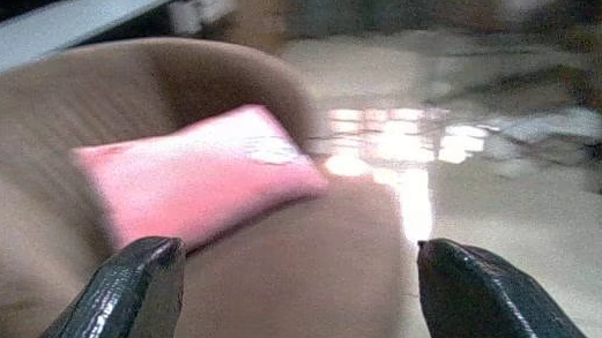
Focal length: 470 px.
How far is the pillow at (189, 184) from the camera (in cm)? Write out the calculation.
Real size ≈ 36.6 cm
Edge pixels: (104, 206), (304, 155)
Size in pixels = √((304 - 104)² + (206 - 155)²) = 206 px
Distance = focal length × real size / size in pixels = 470 × 36.6 / 206 = 83.5 cm
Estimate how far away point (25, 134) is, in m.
0.812
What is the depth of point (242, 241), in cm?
82.2
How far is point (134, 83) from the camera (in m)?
0.959
